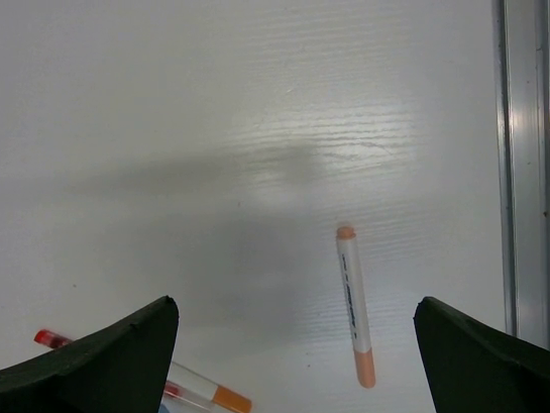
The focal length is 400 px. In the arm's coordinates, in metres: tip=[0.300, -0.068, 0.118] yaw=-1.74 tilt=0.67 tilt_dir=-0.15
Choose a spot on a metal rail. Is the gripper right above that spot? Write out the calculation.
Metal rail: pixel (538, 172)
Spot straight below the gripper: (300, 242)
Gap right in the picture ≈ 0.171 m
Gap up in the picture ≈ 0.049 m
Picture right, in the arm's axes = (cos(yaw), sin(yaw)) = (cos(-1.74), sin(-1.74)) = (-0.168, -0.986)
Picture up, in the arm's axes = (-sin(yaw), cos(yaw)) = (0.986, -0.168)
Move = gap right * picture right + gap up * picture up = 0.171 * (-0.168, -0.986) + 0.049 * (0.986, -0.168) = (0.020, -0.177) m
Goal = tip + move = (0.300, -0.068) + (0.020, -0.177) = (0.320, -0.245) m
Length of the move = sqrt(0.020^2 + (-0.177)^2) = 0.178 m
Lined up (within 0.02 m)? 0.178 >= 0.02, so no
